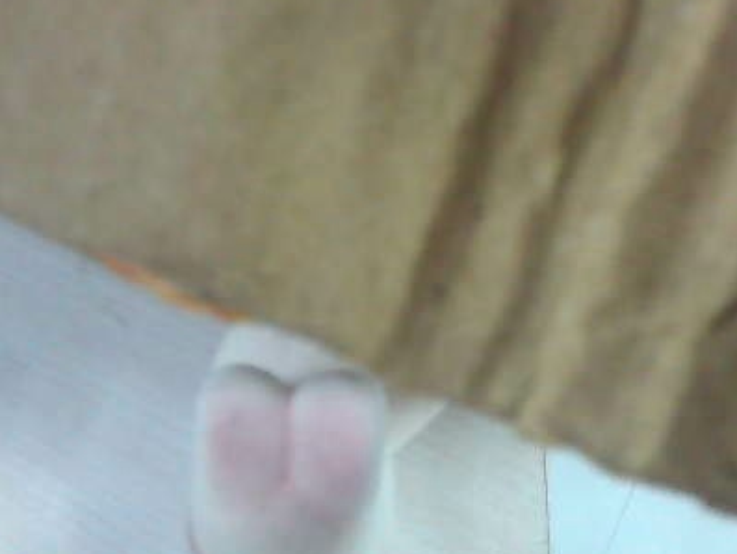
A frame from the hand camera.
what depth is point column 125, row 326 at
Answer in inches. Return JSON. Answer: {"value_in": 6.6}
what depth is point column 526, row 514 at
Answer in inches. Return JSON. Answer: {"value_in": 6.4}
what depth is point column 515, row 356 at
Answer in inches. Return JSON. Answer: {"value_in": 2.1}
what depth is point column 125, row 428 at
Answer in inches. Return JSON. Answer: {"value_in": 6.4}
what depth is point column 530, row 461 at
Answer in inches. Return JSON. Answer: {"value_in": 6.5}
